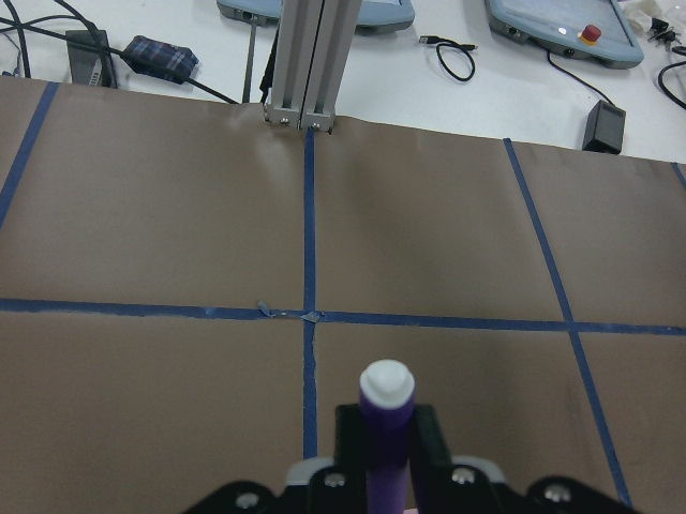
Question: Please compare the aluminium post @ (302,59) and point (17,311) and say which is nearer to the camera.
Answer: Point (17,311).

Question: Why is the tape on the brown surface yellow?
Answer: The tape on the brown surface is actually blue.

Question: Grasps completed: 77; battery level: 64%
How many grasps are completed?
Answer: 77 grasps

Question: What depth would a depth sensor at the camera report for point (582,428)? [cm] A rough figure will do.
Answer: 40 cm.

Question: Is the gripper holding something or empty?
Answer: Holding something

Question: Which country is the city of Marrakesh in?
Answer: Marrakesh is in Morocco.

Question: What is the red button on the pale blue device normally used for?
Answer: Emergency stopping

